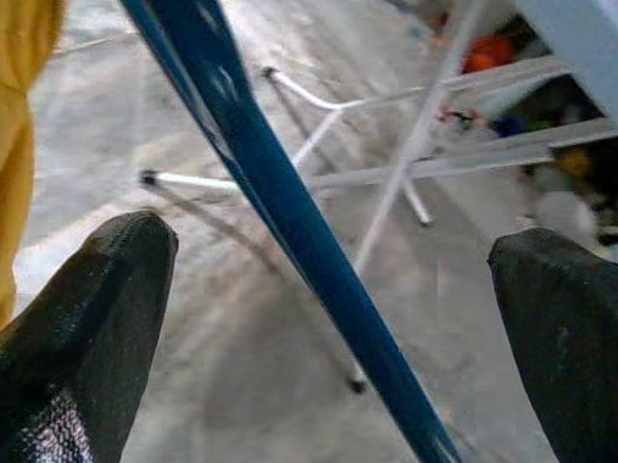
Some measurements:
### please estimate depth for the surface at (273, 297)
approx. 97 centimeters

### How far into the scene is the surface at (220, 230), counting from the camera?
approx. 96 centimeters

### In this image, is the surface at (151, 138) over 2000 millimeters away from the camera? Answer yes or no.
no

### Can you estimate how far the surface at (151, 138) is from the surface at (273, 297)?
approx. 40 centimeters

